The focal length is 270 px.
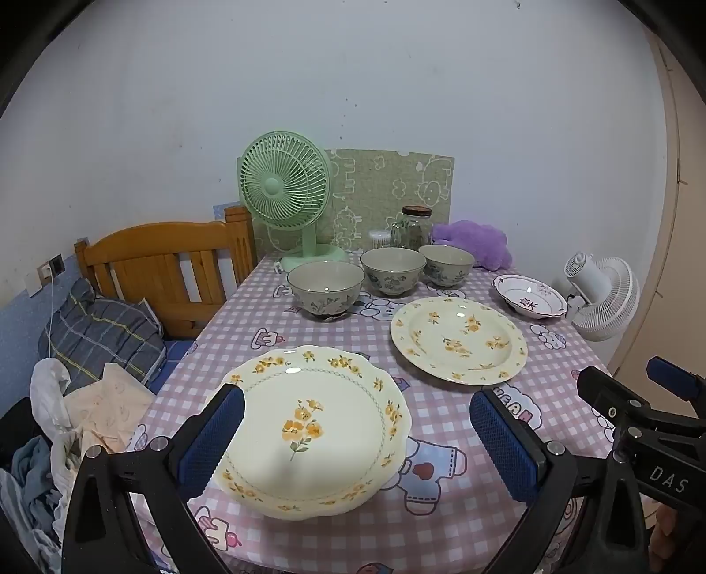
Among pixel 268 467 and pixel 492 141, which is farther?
pixel 492 141

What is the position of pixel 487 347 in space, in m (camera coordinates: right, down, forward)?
(0.198, 0.059, 0.371)

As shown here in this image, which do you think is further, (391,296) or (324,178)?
(391,296)

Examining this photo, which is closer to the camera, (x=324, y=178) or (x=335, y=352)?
(x=335, y=352)

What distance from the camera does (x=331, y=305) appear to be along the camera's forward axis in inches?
15.97

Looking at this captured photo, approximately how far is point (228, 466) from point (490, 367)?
1.091 ft

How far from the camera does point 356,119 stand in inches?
22.49

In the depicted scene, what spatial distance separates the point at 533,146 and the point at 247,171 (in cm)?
76.7

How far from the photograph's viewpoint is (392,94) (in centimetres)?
52.8

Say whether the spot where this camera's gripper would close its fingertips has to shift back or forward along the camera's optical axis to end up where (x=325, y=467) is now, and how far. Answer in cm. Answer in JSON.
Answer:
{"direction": "forward", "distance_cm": 9.8}

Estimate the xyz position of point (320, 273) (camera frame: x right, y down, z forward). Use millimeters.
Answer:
(-64, -62, 482)

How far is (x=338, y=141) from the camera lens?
0.602m

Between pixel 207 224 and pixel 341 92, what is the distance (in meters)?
0.529

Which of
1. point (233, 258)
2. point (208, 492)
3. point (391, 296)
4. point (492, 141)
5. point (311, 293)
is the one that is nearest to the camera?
point (208, 492)

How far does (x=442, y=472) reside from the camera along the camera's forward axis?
8.71 inches

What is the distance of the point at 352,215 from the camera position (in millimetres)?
707

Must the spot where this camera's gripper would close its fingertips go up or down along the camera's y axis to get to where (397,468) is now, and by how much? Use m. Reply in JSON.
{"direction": "down", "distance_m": 0.099}

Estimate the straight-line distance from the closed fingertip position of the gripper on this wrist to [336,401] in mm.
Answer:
188

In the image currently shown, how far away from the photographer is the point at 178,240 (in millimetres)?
717

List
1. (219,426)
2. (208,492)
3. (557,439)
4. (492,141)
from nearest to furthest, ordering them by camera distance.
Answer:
(219,426) < (208,492) < (557,439) < (492,141)

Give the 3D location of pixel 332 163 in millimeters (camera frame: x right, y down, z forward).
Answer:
(-62, -379, 634)

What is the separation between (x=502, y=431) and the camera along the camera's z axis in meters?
0.076

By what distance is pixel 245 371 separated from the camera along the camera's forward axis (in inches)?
11.82

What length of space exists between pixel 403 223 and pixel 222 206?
0.522 meters

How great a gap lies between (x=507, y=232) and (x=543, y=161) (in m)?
0.263

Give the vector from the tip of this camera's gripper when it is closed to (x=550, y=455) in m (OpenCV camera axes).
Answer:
(0.059, 0.009, -0.074)

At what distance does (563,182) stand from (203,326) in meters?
1.330
